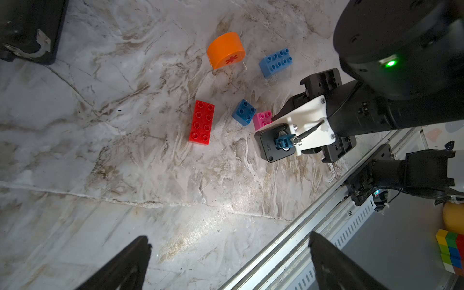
(1) The long red brick at (201, 122) less wide than 1 centimetre? (Y/N)
Solution: N
(2) Length of the long red brick at (201, 122)?
Solution: It's 6.5 centimetres long.
(3) How far is the long red brick at (201, 122) from me, looking through this camera?
Solution: Looks like 26.1 centimetres.
